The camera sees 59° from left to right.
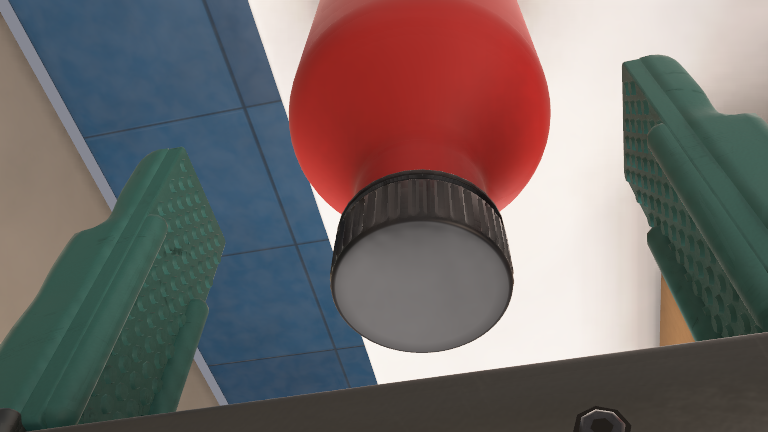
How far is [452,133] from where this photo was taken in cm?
16.1

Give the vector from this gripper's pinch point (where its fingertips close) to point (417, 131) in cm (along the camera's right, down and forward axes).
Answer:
(0.3, -0.7, 0.7)

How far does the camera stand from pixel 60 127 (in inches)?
45.84

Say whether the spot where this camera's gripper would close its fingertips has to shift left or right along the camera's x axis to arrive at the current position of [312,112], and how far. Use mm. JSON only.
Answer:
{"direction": "left", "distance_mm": 24}

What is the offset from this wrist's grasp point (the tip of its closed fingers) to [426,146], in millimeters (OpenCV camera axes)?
(5, -3, 3)

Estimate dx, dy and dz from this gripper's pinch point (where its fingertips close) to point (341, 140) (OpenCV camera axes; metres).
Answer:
(-0.016, -0.006, 0.018)

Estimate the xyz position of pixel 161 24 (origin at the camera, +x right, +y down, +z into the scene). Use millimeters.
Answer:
(-349, -300, 1063)

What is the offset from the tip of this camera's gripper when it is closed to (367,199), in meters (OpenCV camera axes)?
(-0.008, 0.009, -0.013)

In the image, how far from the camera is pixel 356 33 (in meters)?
0.17

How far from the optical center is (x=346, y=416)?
6.6 centimetres

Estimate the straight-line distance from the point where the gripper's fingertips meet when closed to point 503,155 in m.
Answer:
0.03

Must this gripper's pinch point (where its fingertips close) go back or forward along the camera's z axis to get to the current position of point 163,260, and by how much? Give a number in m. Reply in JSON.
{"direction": "back", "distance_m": 0.020}

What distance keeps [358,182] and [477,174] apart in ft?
0.09

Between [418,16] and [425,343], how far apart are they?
8.1 centimetres

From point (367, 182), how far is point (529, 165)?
56 millimetres

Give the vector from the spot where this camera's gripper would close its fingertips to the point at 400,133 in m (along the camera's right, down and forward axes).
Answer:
(-0.001, -0.007, 0.008)

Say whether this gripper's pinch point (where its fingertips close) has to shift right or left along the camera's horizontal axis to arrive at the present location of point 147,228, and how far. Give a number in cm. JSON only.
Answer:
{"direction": "left", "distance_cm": 4.9}

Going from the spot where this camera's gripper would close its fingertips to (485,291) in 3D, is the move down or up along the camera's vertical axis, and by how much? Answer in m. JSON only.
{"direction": "down", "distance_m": 0.028}

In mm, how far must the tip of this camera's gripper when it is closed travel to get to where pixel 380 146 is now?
11

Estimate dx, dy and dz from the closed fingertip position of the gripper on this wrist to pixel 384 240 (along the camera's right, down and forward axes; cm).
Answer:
(-0.5, 1.7, -2.1)
